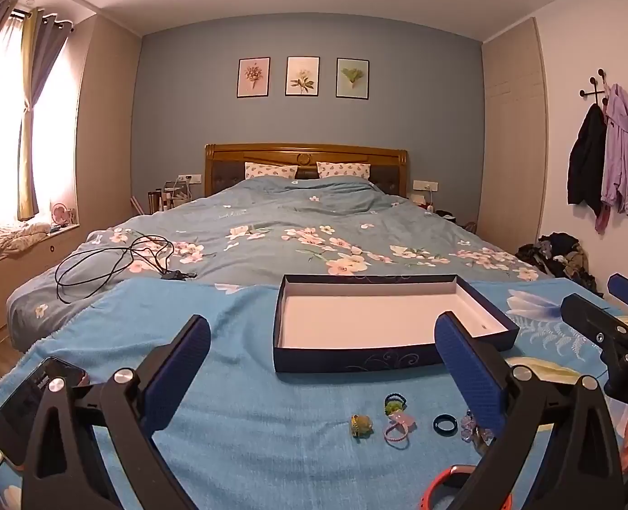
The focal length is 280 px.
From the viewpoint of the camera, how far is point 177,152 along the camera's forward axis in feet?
7.64

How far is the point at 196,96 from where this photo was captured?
216.3cm

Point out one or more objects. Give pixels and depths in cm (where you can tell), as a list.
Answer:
- empty dark blue box (355,360): 26.4 cm
- black cable (110,262)
- pink hair tie (397,430)
- phone (28,408)
- wooden headboard (305,158): 227.6 cm
- orange band (437,496)

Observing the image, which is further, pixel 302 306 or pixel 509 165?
pixel 509 165

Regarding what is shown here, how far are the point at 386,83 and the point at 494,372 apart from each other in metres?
2.66

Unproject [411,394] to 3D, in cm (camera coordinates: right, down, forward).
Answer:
(9.2, 13.6, 23.5)

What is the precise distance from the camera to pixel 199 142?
2305 millimetres

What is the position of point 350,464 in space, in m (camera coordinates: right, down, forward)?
(0.026, 0.157, 0.164)

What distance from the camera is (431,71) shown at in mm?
2063

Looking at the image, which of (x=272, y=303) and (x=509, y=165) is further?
(x=509, y=165)

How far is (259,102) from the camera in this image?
2.19 meters

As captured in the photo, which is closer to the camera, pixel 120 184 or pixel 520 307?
pixel 520 307

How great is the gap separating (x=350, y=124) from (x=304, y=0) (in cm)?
127.7

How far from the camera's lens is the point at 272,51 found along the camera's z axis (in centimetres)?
203.5

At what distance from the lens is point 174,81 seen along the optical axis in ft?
6.89

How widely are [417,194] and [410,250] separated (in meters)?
1.65

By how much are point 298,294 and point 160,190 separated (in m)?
2.56

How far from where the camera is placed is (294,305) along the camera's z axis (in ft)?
1.33
